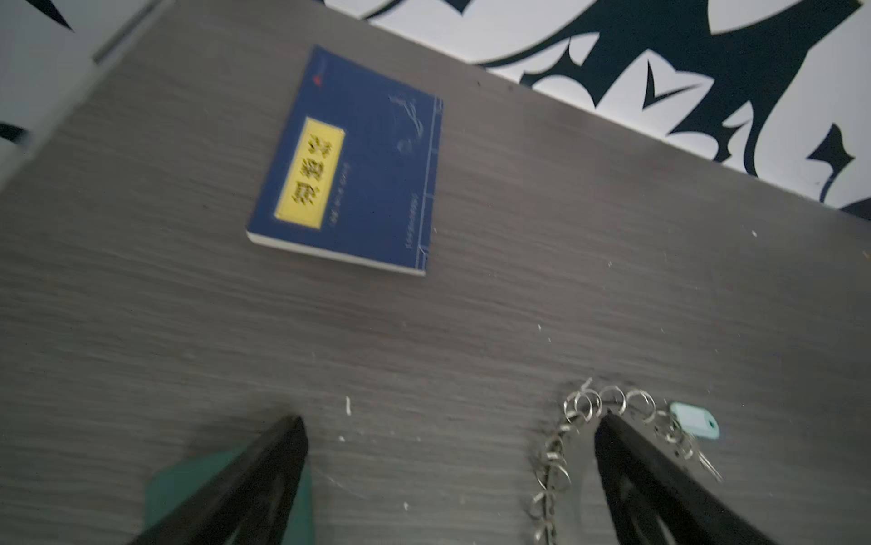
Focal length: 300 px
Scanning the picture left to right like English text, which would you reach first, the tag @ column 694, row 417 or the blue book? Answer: the blue book
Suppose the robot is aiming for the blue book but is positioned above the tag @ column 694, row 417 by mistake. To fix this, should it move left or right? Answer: left
